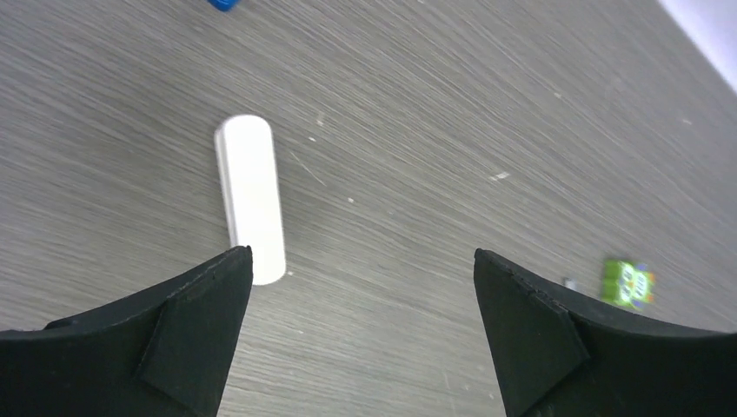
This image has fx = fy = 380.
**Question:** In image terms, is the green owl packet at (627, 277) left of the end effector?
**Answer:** Nope

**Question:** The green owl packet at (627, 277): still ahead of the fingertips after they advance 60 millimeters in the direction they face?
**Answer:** Yep

